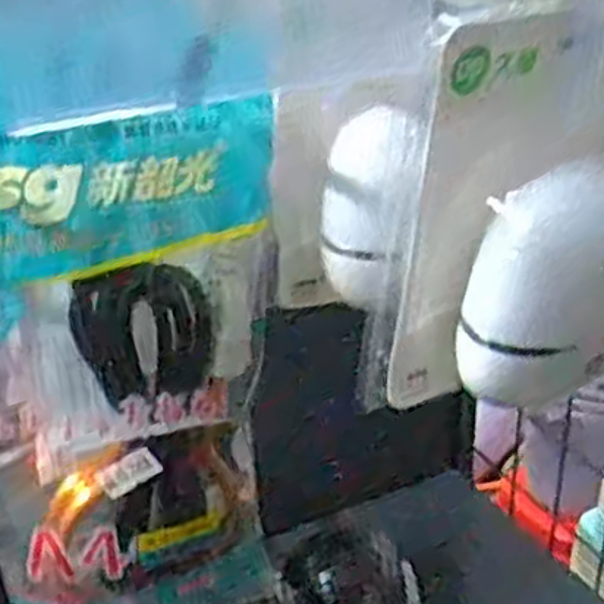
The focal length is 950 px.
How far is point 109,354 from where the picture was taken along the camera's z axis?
1.086 ft

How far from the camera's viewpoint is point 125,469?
340 millimetres

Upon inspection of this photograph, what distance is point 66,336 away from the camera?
328mm

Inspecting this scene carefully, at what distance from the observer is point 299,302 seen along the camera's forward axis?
14.33 inches

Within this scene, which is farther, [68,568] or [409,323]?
[68,568]

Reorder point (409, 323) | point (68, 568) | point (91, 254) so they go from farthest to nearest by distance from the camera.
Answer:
point (68, 568)
point (91, 254)
point (409, 323)

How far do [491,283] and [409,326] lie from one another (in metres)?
0.028

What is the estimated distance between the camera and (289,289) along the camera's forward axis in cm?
35.8

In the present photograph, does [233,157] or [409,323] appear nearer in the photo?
[409,323]

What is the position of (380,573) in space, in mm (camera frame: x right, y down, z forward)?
(47, 165, 560)

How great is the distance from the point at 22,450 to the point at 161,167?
0.361 ft

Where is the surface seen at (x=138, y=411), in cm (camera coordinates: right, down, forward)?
(-5.7, 3.9, 33.4)

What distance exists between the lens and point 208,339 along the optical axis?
1.099ft

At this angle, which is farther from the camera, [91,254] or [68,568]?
[68,568]

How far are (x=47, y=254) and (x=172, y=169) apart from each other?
0.047 meters

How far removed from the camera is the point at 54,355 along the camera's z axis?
12.95 inches

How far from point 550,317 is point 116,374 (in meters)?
0.150

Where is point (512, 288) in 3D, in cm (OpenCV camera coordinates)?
(5.8, -0.3, 26.2)

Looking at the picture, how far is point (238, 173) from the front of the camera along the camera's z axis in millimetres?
320

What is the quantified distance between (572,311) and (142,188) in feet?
0.449

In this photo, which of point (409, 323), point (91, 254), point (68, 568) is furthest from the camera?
point (68, 568)

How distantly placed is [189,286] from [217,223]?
0.024 m

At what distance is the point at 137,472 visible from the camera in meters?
0.341
